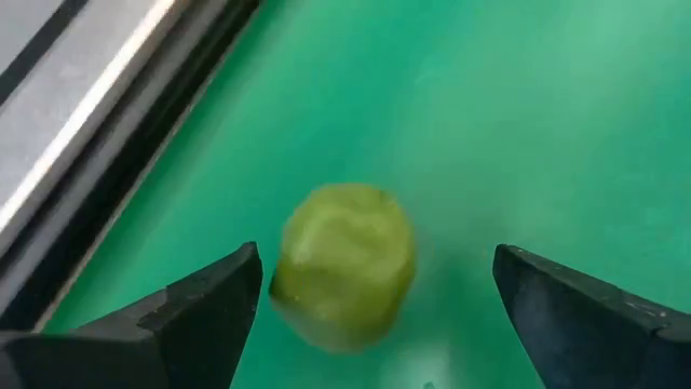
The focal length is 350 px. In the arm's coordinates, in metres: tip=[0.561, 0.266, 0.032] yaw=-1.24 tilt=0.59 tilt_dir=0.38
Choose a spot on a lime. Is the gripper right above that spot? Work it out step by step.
Lime: pixel (344, 265)
Going straight down, the gripper lands at: (380, 258)
Error right in the image ≈ -0.011 m
Error up in the image ≈ -0.002 m
Image right, in the arm's axes = (cos(yaw), sin(yaw)) = (cos(-1.24), sin(-1.24)) = (0.325, -0.946)
Image up, in the arm's axes = (-sin(yaw), cos(yaw)) = (0.946, 0.325)
Move = error right × image right + error up × image up = -0.011 × (0.325, -0.946) + (-0.002) × (0.946, 0.325) = (-0.005, 0.010) m
New position = tip + move = (0.561, 0.266) + (-0.005, 0.010) = (0.556, 0.276) m
Length of the move = √((-0.005)² + 0.010²) = 0.011 m
Lined up (within 0.02 m)? 0.011 < 0.02, so yes
